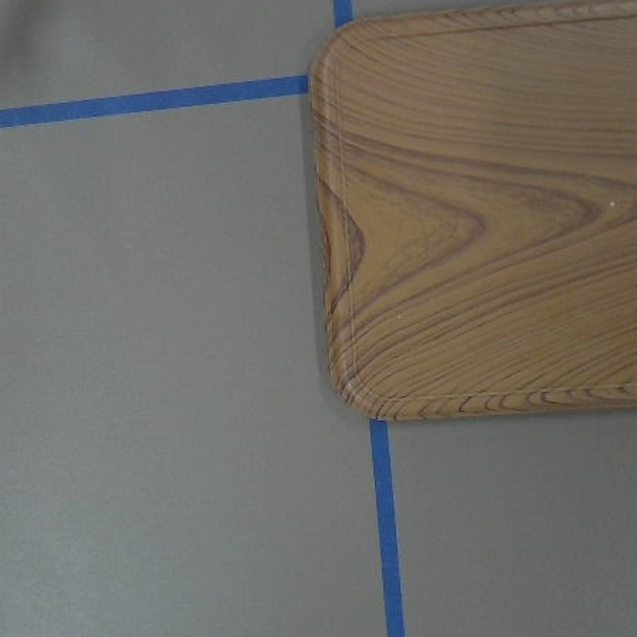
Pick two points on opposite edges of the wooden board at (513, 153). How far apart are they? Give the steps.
Actual span ~ 21.4 cm
Edges: (505, 9), (529, 410)
Apparent span = sqrt((529 - 505)**2 + (410 - 9)**2) = 402 px
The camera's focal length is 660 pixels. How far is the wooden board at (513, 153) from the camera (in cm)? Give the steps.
Distance from the camera = focal length * actual span / apparent span = 660 * 21.4 / 402 = 35.1 cm
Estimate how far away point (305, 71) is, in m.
0.369
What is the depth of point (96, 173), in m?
0.380
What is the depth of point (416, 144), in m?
0.355
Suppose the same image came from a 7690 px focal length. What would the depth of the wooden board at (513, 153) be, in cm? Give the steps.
Distance from the camera = focal length * actual span / apparent span = 7690 * 21.4 / 402 = 409.4 cm
